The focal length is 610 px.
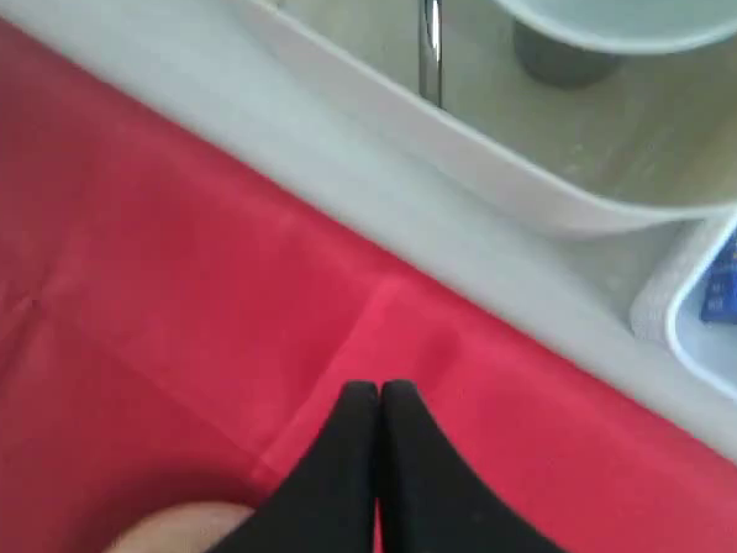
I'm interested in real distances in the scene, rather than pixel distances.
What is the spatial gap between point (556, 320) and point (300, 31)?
0.191 meters

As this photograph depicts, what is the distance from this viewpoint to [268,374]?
31.6cm

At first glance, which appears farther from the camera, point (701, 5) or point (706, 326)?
point (706, 326)

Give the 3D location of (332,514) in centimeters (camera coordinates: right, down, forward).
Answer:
(-0.4, 2.8, 7.4)

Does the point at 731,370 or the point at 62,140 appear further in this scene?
the point at 62,140

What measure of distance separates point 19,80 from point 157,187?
107 mm

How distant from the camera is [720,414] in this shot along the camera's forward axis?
0.946 feet

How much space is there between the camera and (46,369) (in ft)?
1.100

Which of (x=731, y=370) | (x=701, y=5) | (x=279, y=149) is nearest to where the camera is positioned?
(x=701, y=5)

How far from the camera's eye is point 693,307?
0.939ft

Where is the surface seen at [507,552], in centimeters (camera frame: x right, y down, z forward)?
(1.5, 2.9, 6.6)

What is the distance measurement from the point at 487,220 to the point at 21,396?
0.266 meters

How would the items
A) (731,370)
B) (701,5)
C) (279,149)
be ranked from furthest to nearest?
(279,149)
(731,370)
(701,5)

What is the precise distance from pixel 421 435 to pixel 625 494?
234 mm

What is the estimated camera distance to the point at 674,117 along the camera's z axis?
29.5 cm

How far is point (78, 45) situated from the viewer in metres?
0.353

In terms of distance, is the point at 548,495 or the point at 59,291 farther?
the point at 59,291

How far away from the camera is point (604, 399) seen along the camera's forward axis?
0.289 meters

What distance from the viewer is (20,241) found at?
0.342m

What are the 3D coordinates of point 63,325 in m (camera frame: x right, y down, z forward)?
(-0.165, 0.026, 0.335)

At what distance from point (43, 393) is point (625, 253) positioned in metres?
0.312

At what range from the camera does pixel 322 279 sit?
314 millimetres

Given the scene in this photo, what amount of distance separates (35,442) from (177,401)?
8.2 centimetres
